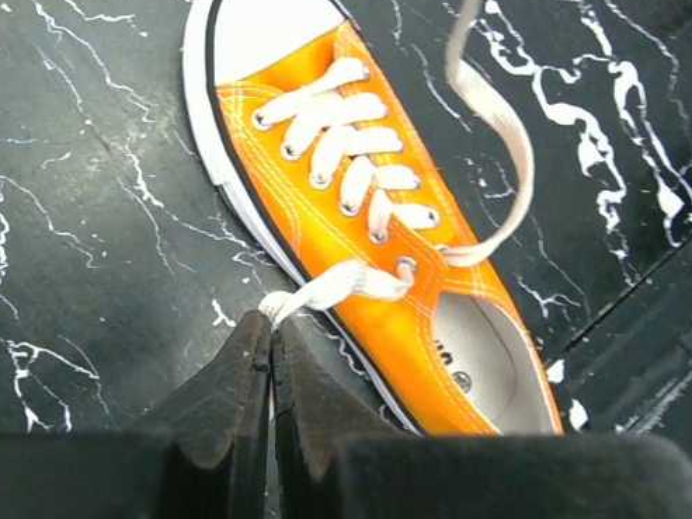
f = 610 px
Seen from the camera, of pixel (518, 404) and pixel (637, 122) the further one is pixel (637, 122).
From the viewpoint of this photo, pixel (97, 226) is 262 mm away.
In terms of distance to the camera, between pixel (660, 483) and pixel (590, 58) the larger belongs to pixel (590, 58).
